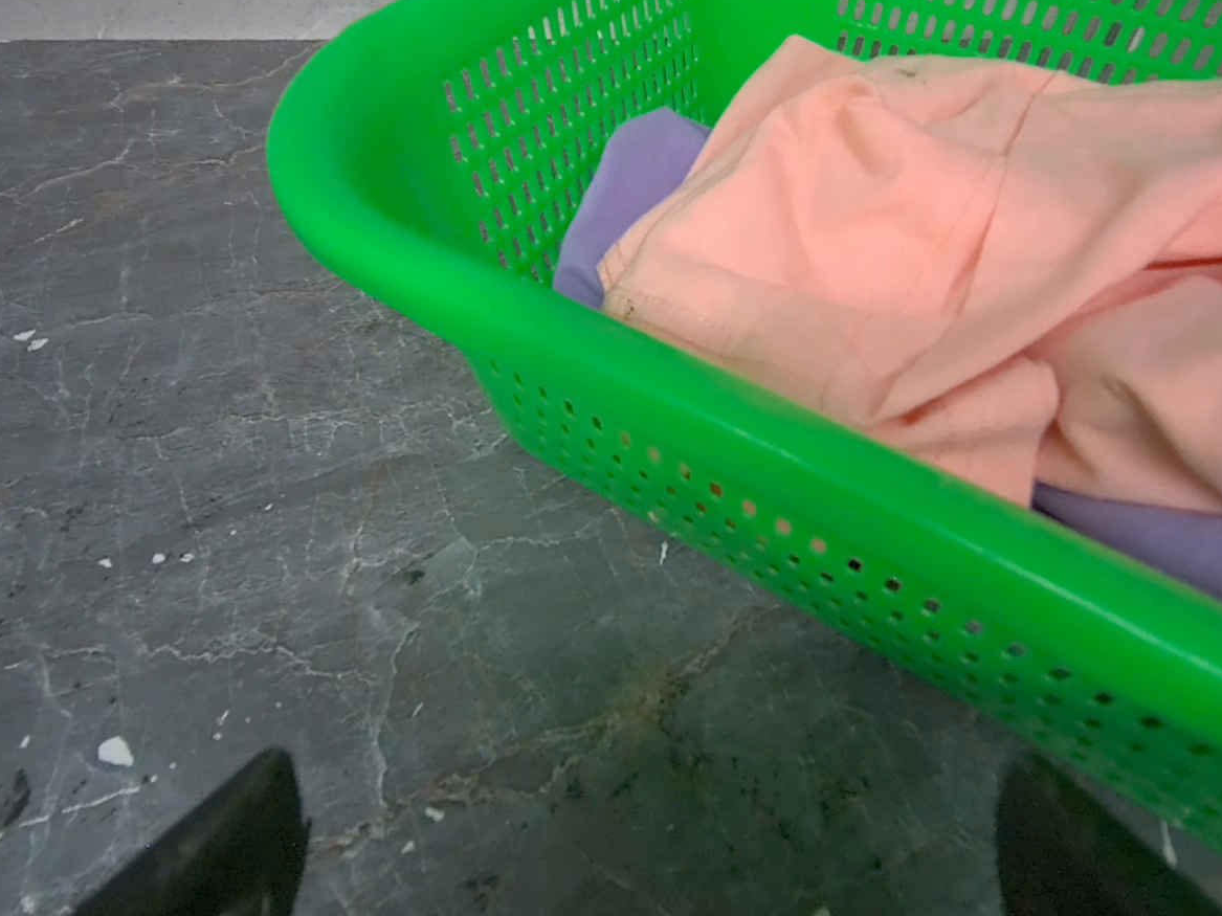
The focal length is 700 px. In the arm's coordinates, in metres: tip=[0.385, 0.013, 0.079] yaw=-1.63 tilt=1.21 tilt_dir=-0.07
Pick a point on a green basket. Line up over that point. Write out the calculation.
Green basket: pixel (442, 125)
Going straight down, the gripper lands at: (637, 889)
Gap right in the picture ≈ -0.055 m
Gap up in the picture ≈ 0.146 m
Picture right, in the arm's axes = (cos(yaw), sin(yaw)) = (cos(-1.63), sin(-1.63)) = (-0.059, -0.998)
Picture up, in the arm's axes = (-sin(yaw), cos(yaw)) = (0.998, -0.059)
Move = gap right · picture right + gap up · picture up = -0.055 · (-0.059, -0.998) + 0.146 · (0.998, -0.059) = (0.149, 0.046) m
New position = tip + move = (0.385, 0.013) + (0.149, 0.046) = (0.534, 0.059) m
Distance to move = √(0.149² + 0.046²) = 0.156 m
Lined up before the move (within 0.02 m)? 0.156 ≥ 0.02, so no
